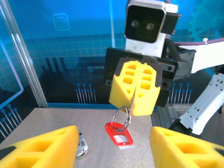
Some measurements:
fingertip plane to the key seen at column 130, row 112 = 2.8 cm.
the key seen at column 130, row 112 horizontal side vs hand = Right.
